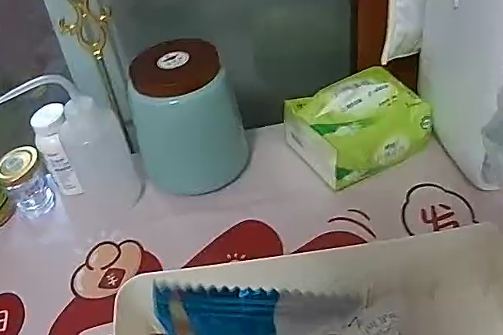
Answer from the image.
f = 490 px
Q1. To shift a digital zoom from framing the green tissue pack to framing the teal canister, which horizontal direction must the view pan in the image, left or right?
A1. left

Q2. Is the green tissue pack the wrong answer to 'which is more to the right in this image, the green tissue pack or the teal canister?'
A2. no

